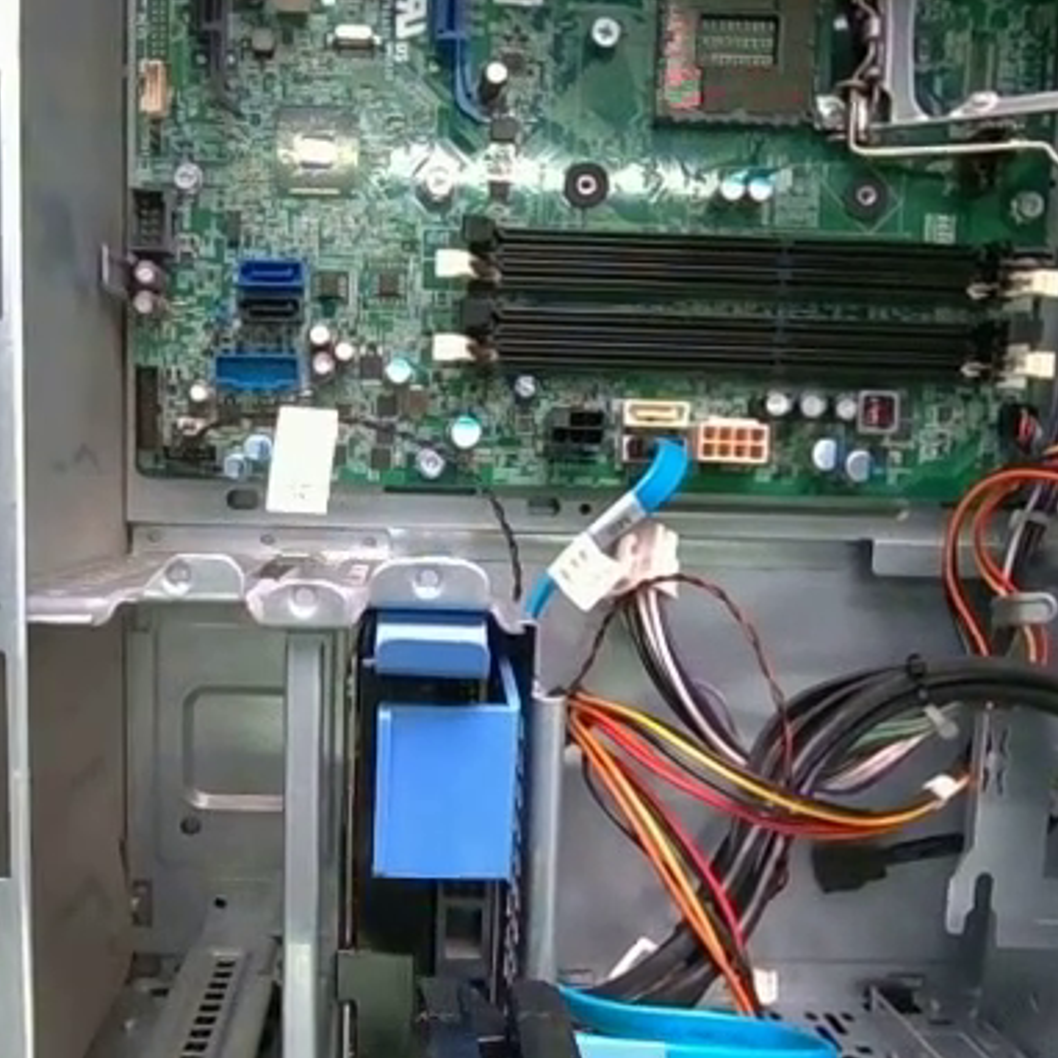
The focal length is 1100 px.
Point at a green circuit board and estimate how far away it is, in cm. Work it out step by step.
Location: (294, 134)
Edges: (136, 201), (1044, 215)
Apparent size = √((1044 − 136)² + (215 − 201)²) = 908 px
Physical size ≈ 24.3 cm
Depth = focal length × physical size ÷ apparent size = 1100 × 24.3 ÷ 908 = 29.4 cm
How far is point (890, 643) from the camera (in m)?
0.32
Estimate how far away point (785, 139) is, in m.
0.29
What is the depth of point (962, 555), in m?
0.30
